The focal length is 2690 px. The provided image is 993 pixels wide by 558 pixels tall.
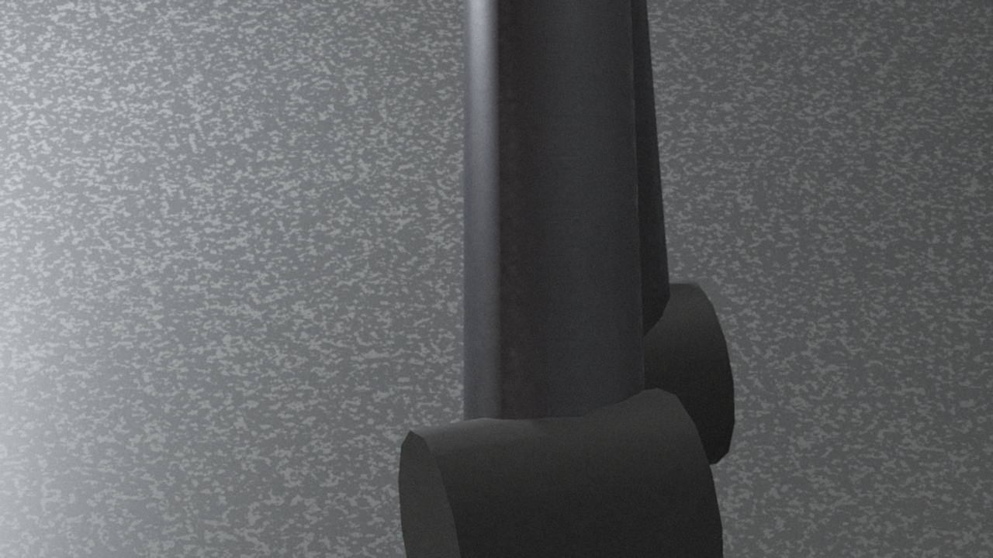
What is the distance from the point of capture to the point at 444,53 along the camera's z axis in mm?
1595

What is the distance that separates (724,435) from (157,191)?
0.510 metres

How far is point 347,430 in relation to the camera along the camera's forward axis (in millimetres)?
1274

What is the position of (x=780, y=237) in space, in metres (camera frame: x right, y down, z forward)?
(0.150, -0.022, 1.427)

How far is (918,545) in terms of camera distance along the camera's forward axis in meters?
1.207

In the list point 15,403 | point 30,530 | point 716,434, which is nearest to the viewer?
point 716,434

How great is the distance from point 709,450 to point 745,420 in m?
0.248

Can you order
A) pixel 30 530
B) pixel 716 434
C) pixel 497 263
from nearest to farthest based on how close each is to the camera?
pixel 497 263 → pixel 716 434 → pixel 30 530

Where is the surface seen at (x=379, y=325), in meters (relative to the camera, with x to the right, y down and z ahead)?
(-0.059, 0.024, 1.350)

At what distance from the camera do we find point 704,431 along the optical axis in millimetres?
1032

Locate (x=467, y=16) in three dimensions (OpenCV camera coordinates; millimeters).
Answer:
(-10, -89, 907)

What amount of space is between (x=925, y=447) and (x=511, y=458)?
1.694ft

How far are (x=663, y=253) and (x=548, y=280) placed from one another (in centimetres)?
20.6

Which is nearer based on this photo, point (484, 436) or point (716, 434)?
point (484, 436)

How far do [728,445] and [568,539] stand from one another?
26.4cm

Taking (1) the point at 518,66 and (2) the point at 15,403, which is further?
(2) the point at 15,403

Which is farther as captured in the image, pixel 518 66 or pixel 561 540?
pixel 518 66

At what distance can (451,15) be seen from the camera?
5.373 ft

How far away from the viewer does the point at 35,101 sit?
5.047 ft

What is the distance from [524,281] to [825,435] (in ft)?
1.545

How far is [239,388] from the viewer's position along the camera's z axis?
1.302 meters

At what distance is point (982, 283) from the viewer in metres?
1.392

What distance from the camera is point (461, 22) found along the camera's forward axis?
163.0cm
